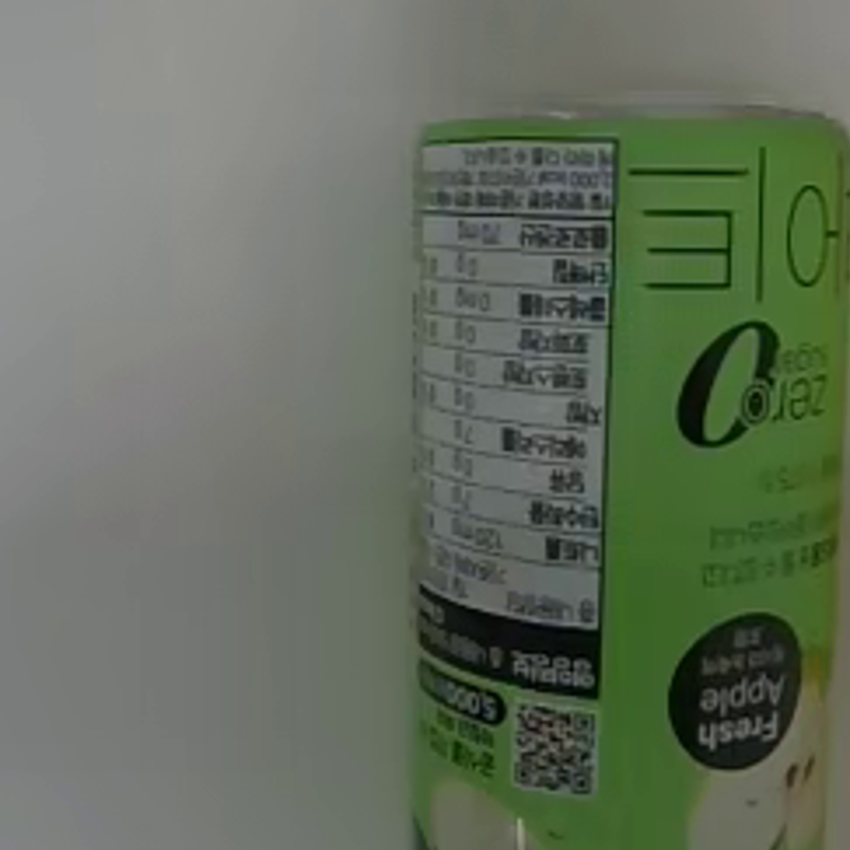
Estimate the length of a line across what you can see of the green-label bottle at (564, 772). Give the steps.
Actual size ≈ 5.8 cm
Opposite edges: (414, 771), (823, 774)
Size in pixels = √((823 − 414)² + (774 − 771)²) = 409 px
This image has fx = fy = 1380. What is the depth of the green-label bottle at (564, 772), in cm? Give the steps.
Distance from the camera = focal length × actual size / size in pixels = 1380 × 5.8 / 409 = 19.6 cm
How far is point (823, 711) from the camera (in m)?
0.194
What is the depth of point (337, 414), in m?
0.228
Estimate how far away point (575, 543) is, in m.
0.178
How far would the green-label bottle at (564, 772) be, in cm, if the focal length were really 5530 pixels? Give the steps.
Distance from the camera = focal length × actual size / size in pixels = 5530 × 5.8 / 409 = 78.4 cm
